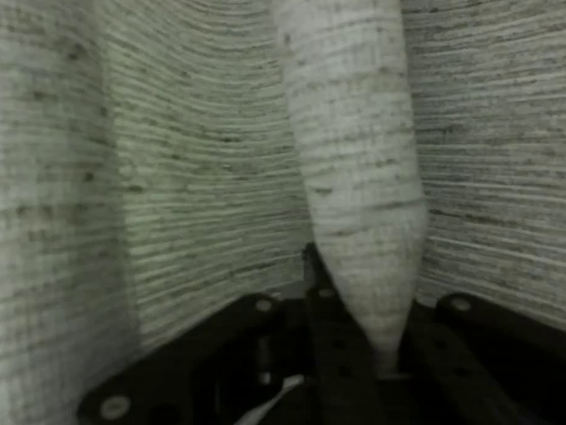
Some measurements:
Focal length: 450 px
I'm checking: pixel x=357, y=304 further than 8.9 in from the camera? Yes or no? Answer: No
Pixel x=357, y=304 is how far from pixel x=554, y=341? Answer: 45 mm
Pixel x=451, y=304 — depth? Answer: 123 mm
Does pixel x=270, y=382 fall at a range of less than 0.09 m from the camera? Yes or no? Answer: No
